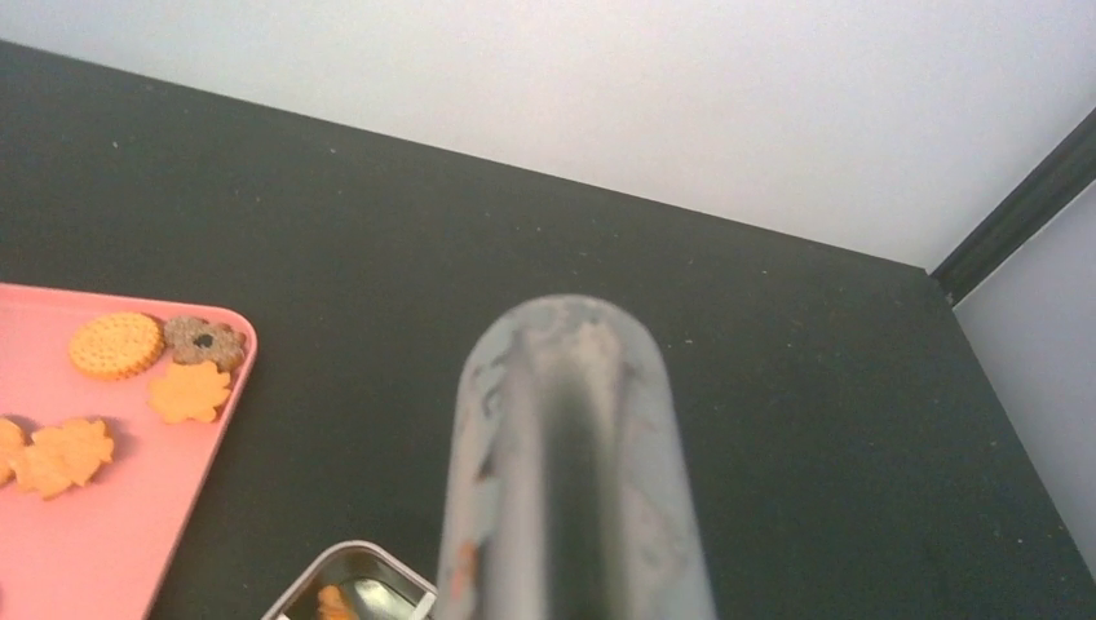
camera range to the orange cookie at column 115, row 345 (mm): 329
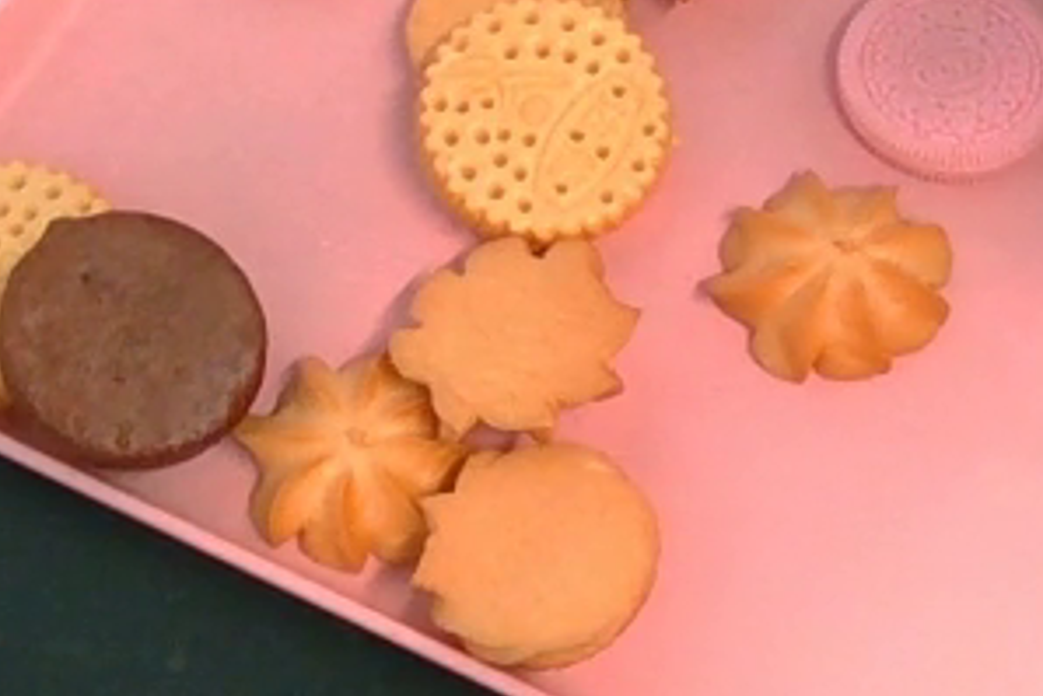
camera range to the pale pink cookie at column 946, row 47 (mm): 294
